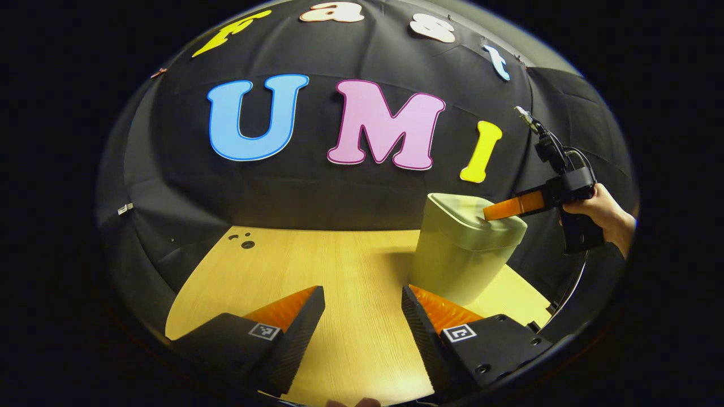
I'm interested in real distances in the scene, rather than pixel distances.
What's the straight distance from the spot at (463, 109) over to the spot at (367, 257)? 68.6 cm
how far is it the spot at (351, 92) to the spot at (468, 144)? 46.7 cm
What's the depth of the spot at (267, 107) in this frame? 38.0 cm
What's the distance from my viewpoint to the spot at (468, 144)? 56.2 cm
